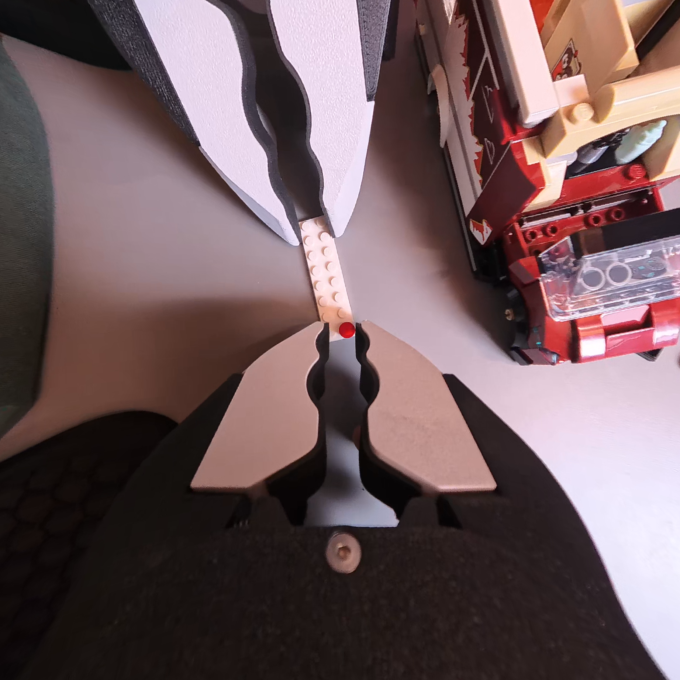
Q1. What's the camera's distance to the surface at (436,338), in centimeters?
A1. 14.6 cm

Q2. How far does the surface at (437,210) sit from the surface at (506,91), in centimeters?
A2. 6.2 cm

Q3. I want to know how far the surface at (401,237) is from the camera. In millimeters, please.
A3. 152 mm

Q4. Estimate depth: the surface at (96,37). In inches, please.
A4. 6.6 in

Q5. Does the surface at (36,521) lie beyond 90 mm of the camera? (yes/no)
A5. yes

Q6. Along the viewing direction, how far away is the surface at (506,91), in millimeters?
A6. 89 mm

